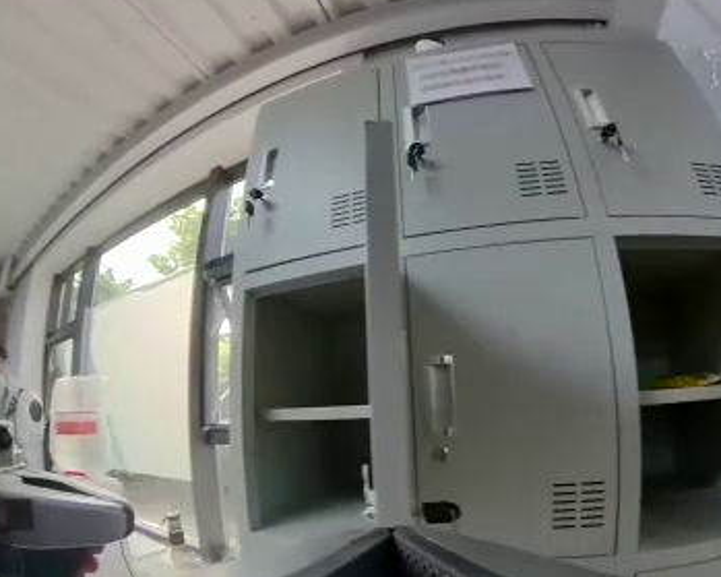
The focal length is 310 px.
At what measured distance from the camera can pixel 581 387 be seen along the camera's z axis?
308mm

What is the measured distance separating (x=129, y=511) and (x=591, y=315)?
1.619ft

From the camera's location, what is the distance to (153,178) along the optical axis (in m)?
1.93

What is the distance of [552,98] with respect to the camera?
459 mm

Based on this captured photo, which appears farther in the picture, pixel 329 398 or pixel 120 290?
pixel 120 290

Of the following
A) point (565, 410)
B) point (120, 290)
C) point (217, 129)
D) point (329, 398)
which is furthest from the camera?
point (120, 290)

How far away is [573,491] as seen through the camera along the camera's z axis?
0.27 metres

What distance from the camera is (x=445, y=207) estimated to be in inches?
18.02

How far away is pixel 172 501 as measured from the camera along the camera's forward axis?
1460 mm

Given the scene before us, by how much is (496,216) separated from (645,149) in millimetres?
276

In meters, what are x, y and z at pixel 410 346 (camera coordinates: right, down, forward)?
(0.066, 0.076, 0.409)

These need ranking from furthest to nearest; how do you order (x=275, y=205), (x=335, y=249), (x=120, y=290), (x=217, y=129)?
1. (x=120, y=290)
2. (x=217, y=129)
3. (x=275, y=205)
4. (x=335, y=249)

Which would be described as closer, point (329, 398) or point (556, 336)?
point (556, 336)

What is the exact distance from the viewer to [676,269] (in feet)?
1.28

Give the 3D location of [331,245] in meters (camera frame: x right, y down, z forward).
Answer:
(-0.046, -0.069, 0.511)

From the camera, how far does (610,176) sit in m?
0.38

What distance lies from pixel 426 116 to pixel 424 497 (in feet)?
1.97

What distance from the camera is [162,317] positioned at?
1.85 meters

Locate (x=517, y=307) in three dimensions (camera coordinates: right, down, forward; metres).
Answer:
(0.199, 0.017, 0.372)

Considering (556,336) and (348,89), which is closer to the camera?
(556,336)

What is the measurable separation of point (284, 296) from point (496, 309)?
0.37 metres

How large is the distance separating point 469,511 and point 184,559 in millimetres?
1724

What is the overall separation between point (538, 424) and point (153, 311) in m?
2.23
